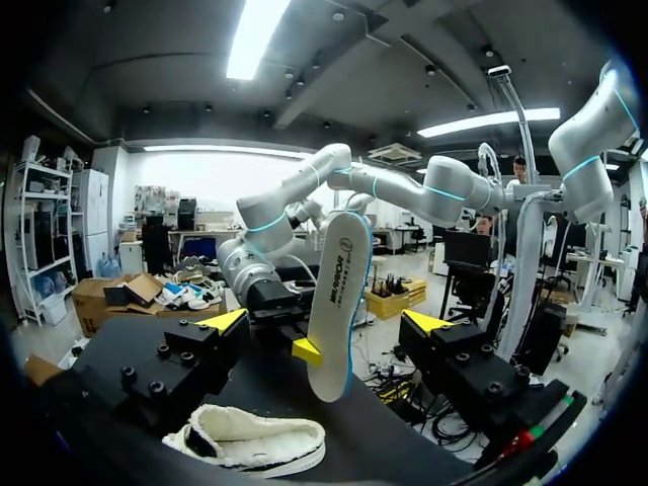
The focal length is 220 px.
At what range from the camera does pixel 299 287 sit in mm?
2228

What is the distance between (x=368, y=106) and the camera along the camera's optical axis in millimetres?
3641

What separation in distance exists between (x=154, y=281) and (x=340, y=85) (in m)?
3.72

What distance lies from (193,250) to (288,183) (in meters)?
4.07

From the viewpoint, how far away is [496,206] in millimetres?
598

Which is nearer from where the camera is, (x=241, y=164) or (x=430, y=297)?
(x=430, y=297)

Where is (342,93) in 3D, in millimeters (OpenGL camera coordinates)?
(300, 2597, -3233)

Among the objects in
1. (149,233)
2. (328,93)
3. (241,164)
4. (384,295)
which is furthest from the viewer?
(241,164)

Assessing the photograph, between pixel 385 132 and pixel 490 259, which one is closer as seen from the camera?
pixel 490 259

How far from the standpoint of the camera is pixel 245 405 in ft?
0.88

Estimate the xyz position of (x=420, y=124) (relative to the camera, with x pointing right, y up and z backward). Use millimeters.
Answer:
(2115, 2538, -3972)

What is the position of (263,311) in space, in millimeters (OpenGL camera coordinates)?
(-94, -112, -300)

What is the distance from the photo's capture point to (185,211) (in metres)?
3.66

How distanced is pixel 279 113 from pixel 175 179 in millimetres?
2582

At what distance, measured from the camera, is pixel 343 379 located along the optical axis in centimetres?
19.9

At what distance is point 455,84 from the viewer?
220.2 centimetres

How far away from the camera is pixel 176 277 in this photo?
3.971 ft

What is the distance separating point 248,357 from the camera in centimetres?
41.5

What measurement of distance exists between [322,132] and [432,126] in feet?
8.76

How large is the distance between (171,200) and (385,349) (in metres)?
4.61

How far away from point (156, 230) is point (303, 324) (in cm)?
346.8

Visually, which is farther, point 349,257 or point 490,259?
point 490,259

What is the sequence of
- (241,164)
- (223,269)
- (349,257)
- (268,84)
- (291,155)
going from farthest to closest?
(291,155)
(241,164)
(268,84)
(223,269)
(349,257)
